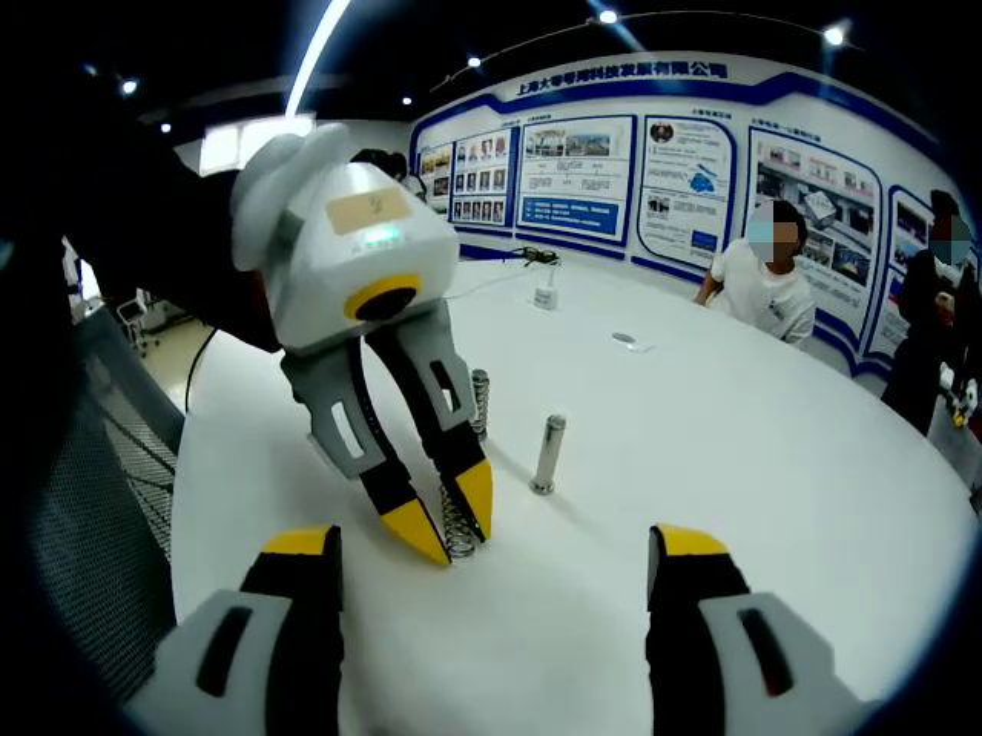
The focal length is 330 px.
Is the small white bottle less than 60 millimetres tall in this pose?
yes
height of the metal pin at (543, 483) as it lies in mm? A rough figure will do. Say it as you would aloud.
fifty-seven millimetres
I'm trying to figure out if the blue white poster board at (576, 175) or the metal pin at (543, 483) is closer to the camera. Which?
the metal pin
